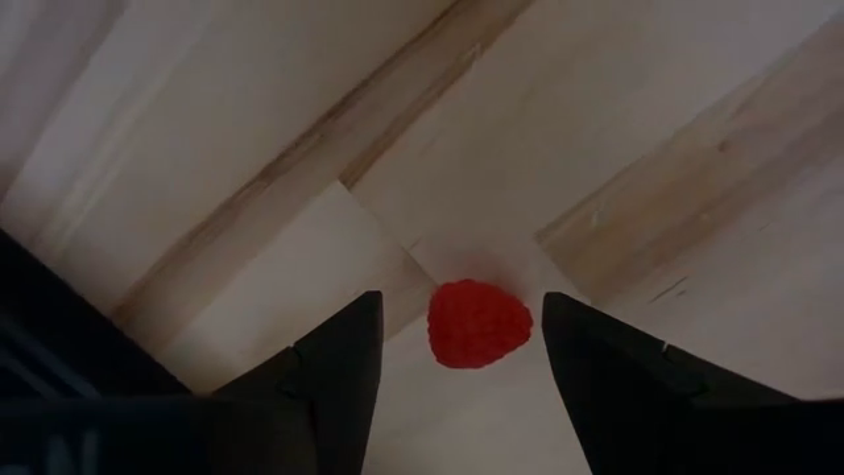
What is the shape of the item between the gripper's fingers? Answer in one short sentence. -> It is a rounded, slightly tapered cone shape.
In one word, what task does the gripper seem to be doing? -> Grasping
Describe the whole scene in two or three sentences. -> Two black gripper fingers are positioned on either side of a small red, bumpy object that looks like a raspberry. Below is a pale wooden surface with brown grain streaks and visible seams between the boards. The picture is dimly lit, and a dark object fills the lower left corner.
